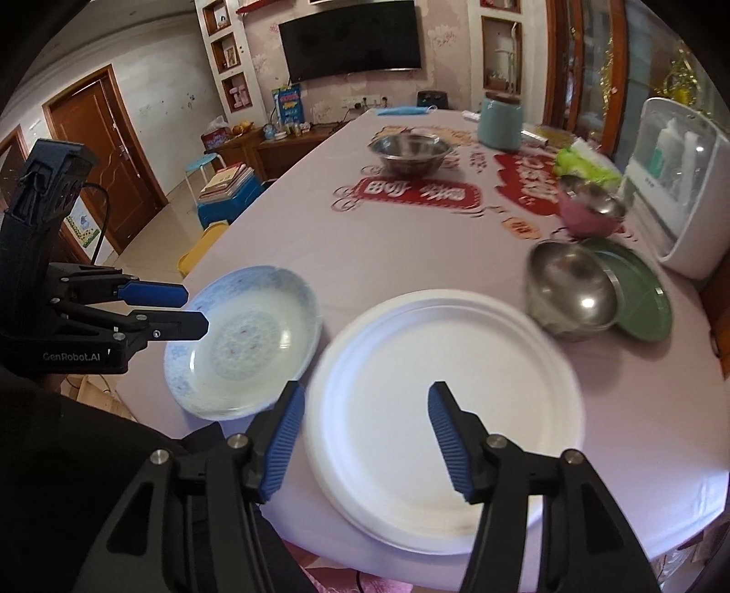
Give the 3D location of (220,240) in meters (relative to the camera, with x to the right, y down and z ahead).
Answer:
(-0.245, -0.124, 0.409)

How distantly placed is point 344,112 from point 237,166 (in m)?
1.34

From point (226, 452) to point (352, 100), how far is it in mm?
2521

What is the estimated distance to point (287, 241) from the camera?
0.37 meters

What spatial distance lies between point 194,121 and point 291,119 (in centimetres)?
184.8

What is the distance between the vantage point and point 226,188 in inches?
41.46

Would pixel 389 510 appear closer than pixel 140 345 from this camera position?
No

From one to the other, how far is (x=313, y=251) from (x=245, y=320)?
126 millimetres

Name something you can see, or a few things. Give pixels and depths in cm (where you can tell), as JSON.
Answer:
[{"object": "green plate", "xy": [643, 300]}, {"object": "blue plate", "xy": [273, 319], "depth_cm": 29.1}, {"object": "desk", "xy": [388, 255], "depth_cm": 33.0}, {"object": "tilted steel bowl", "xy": [566, 287], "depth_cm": 22.8}, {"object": "white plate", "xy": [410, 365], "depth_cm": 23.7}, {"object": "pink bowl", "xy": [588, 214], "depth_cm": 26.9}]

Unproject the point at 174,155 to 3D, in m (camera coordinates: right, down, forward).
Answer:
(-2.400, -1.972, 2.431)

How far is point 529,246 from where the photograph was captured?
1.039 ft

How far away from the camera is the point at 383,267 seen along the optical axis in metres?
0.32

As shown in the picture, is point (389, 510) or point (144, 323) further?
point (389, 510)

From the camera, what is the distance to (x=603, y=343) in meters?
0.22

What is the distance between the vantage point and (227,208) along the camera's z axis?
1.14m

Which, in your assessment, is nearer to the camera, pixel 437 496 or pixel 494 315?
pixel 437 496

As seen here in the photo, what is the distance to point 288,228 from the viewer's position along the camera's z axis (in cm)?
39.4

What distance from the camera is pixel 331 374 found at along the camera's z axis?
0.733 feet
